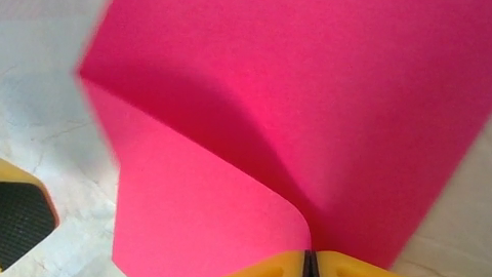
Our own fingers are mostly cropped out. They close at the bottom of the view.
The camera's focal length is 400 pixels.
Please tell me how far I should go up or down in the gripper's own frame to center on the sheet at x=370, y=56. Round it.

5 centimeters up

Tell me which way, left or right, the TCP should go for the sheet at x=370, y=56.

right

